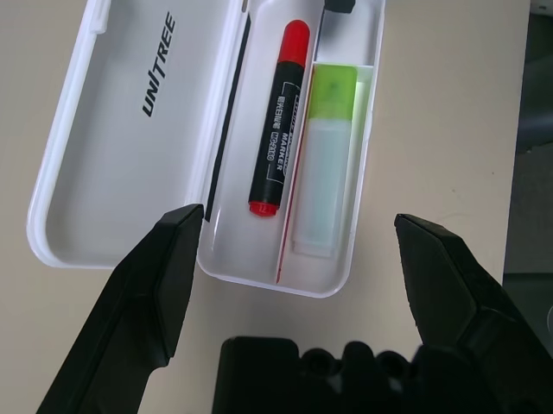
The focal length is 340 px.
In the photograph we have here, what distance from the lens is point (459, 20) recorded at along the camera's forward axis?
21.0cm

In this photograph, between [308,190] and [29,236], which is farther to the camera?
[308,190]

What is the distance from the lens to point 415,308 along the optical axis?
0.104 m

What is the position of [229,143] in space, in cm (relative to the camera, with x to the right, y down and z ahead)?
(-2.9, -4.0, 21.2)

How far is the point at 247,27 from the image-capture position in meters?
0.223

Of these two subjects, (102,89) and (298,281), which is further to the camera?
(298,281)

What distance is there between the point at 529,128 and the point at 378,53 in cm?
25.9

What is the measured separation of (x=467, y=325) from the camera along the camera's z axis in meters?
0.077

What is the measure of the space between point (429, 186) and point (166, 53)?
0.159 m

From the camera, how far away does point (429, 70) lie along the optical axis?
207mm

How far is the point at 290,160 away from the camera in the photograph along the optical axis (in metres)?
0.204

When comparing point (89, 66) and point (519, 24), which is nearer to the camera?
point (89, 66)

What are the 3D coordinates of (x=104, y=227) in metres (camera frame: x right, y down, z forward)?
(-0.073, 0.008, 0.145)

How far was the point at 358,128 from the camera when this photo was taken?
0.203m

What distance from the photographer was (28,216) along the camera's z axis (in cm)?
11.6

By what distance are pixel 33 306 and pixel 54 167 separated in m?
0.140

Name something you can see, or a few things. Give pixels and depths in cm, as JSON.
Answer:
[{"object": "pencil case", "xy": [130, 172], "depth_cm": 15.7}, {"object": "marker pen", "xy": [278, 129], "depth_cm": 19.8}]

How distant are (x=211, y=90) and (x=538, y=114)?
0.346 metres
